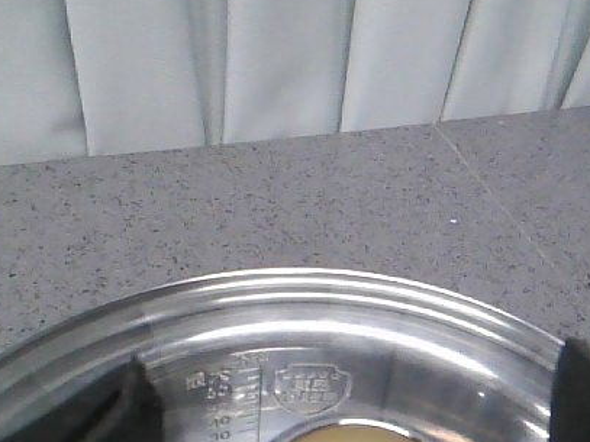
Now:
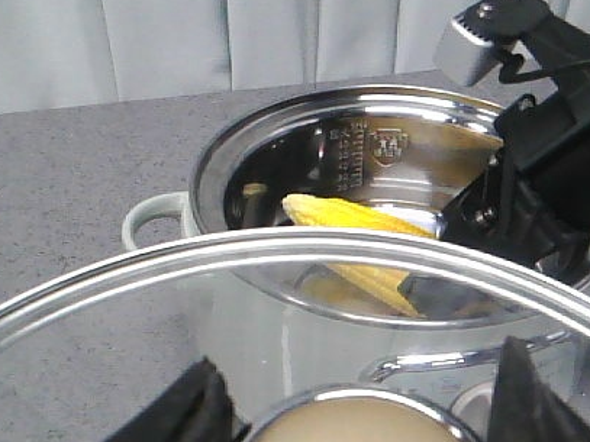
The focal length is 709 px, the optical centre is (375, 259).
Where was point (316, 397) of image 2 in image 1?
moved
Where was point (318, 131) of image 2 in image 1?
hidden
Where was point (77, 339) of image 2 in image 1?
out of view
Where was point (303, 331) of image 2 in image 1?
out of view
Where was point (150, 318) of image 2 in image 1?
out of view
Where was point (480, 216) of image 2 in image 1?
out of view
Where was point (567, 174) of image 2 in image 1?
out of view
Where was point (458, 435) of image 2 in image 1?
moved
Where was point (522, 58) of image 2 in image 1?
out of view
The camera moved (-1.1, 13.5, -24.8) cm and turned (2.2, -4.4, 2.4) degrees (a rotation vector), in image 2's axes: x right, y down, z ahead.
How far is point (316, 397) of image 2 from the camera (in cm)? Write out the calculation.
Match in image 1: it moved, so can't triangulate
Depth ≈ 10.5 cm
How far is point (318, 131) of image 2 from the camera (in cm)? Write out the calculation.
Match in image 1: hidden, so can't triangulate
Depth ≈ 47.5 cm
